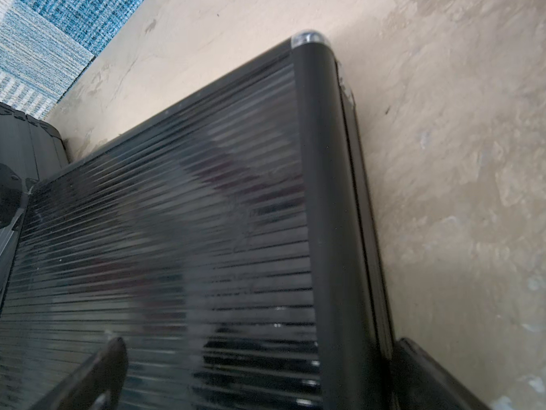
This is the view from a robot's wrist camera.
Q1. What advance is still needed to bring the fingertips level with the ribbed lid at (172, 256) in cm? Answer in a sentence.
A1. Looking down the gripper's axis, the fingertips are behind the ribbed lid at (172, 256) by 6.0 centimeters.

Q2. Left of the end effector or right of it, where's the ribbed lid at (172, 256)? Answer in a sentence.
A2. Relative to the gripper, the ribbed lid at (172, 256) is on the left.

